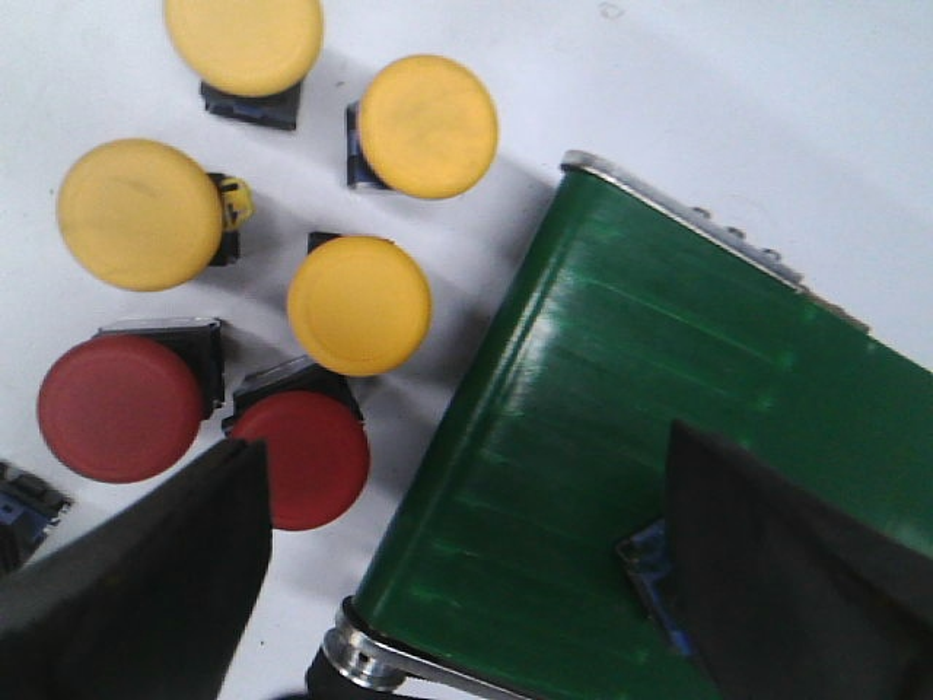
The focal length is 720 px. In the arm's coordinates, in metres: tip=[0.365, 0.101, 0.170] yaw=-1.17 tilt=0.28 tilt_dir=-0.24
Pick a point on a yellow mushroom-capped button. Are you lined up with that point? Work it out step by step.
Yellow mushroom-capped button: pixel (357, 292)
Going straight down, the gripper lands at: (385, 350)
Gap right in the picture: about -0.015 m
Gap up in the picture: about 0.029 m
Picture right, in the arm's axes = (cos(yaw), sin(yaw)) = (cos(-1.17), sin(-1.17)) = (0.390, -0.921)
Picture up, in the arm's axes = (-sin(yaw), cos(yaw)) = (0.921, 0.390)
Move = gap right * picture right + gap up * picture up = -0.015 * (0.390, -0.921) + 0.029 * (0.921, 0.390) = (0.021, 0.025) m
New position = tip + move = (0.365, 0.101) + (0.021, 0.025) = (0.386, 0.126) m
Length of the move = sqrt(0.021^2 + 0.025^2) = 0.033 m
Lined up (within 0.02 m)? 0.033 >= 0.02, so no
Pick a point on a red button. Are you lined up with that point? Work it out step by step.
Red button: pixel (121, 397)
Going straight down, the gripper lands at: (385, 350)
Gap right in the picture: about -0.072 m
Gap up in the picture: about 0.001 m
Picture right, in the arm's axes = (cos(yaw), sin(yaw)) = (cos(-1.17), sin(-1.17)) = (0.390, -0.921)
Picture up, in the arm's axes = (-sin(yaw), cos(yaw)) = (0.921, 0.390)
Move = gap right * picture right + gap up * picture up = -0.072 * (0.390, -0.921) + 0.001 * (0.921, 0.390) = (-0.027, 0.067) m
New position = tip + move = (0.365, 0.101) + (-0.027, 0.067) = (0.338, 0.168) m
Length of the move = sqrt((-0.027)^2 + 0.067^2) = 0.072 m
Lined up (within 0.02 m)? 0.072 >= 0.02, so no
